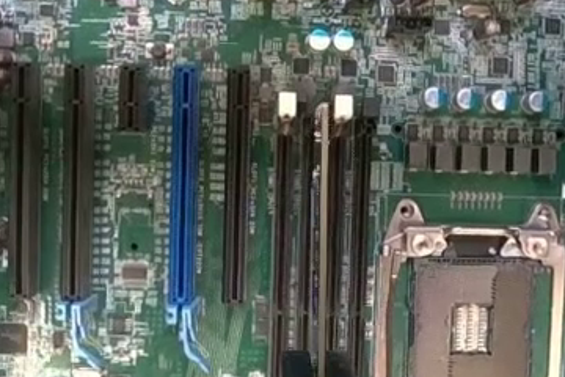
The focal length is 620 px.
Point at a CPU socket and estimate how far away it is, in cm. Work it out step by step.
Position in the image: (474, 318)
Opposite edges: (378, 300), (564, 309)
Apparent size = √((564 - 378)² + (309 - 300)²) = 186 px
Real size ≈ 7.7 cm
Distance = focal length × real size / apparent size = 620 × 7.7 / 186 = 25.7 cm
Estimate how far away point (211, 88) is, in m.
0.243
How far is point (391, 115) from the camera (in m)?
0.245
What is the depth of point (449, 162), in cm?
24.1
